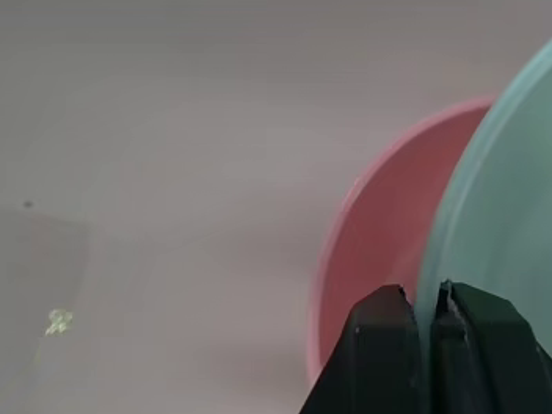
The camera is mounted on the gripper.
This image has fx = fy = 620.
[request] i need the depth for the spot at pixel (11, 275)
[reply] Maybe 18.6 cm.
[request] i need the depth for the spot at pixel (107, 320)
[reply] Maybe 18.6 cm.
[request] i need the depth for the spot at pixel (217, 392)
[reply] Maybe 18.4 cm.
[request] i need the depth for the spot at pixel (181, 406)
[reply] Maybe 18.2 cm.
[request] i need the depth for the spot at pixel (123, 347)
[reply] Maybe 18.5 cm.
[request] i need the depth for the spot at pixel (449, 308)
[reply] Maybe 8.2 cm.
